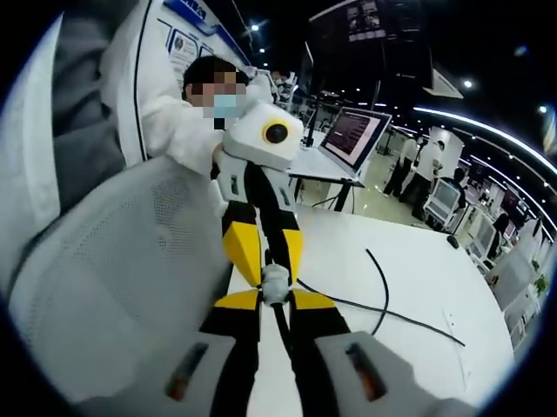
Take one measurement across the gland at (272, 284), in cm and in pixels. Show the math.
True size ~ 1.9 cm
Edge pixels: (261, 286), (288, 282)
Size in pixels = sqrt((288 - 261)**2 + (286 - 282)**2) = 27 px
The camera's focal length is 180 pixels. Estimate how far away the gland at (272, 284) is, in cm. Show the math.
Depth = focal length * true size / size in pixels = 180 * 1.9 / 27 = 12.7 cm
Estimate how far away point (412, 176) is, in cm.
294.6
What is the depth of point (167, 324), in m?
0.192
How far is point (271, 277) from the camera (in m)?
0.121
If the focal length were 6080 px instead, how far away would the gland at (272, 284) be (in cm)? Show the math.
Depth = focal length * true size / size in pixels = 6080 * 1.9 / 27 = 427.9 cm
